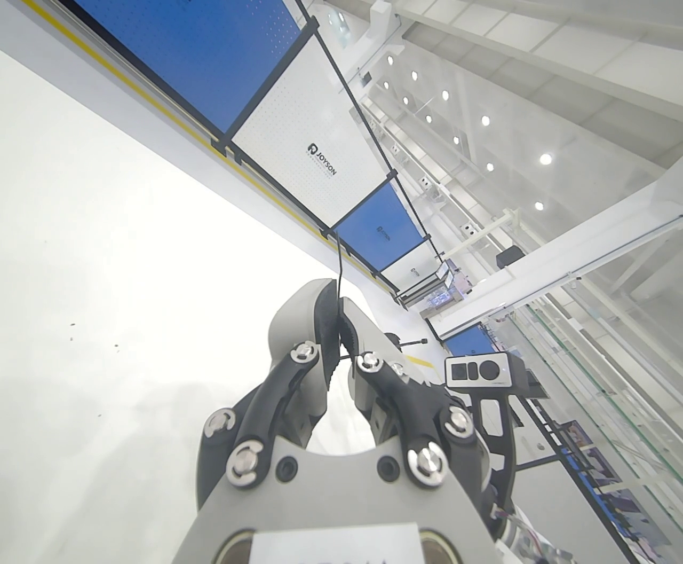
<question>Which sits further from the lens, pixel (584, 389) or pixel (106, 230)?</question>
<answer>pixel (584, 389)</answer>
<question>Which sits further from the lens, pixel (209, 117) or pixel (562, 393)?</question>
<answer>pixel (562, 393)</answer>
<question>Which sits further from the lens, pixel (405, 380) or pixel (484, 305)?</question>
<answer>pixel (484, 305)</answer>
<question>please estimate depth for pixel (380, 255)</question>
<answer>3.29m</answer>
